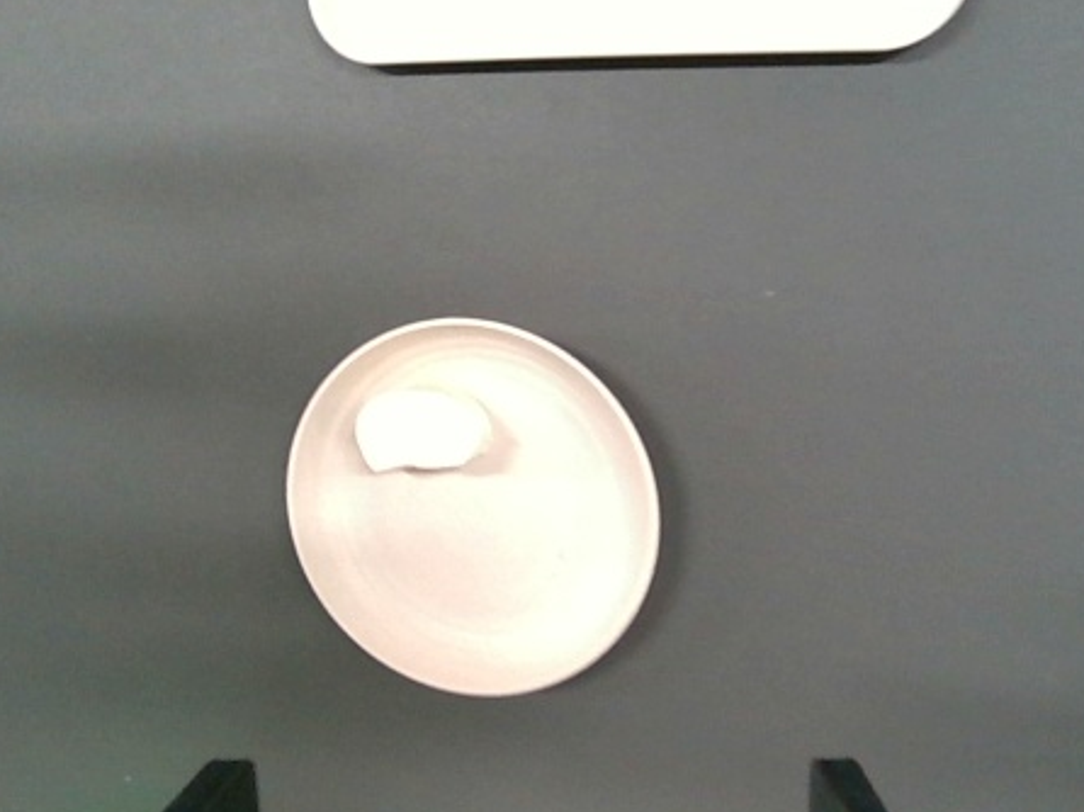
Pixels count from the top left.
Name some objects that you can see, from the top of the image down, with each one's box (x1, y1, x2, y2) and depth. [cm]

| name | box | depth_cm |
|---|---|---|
| white round plate | [287, 318, 659, 695] | 49.8 |
| small white object | [355, 389, 491, 472] | 45.8 |

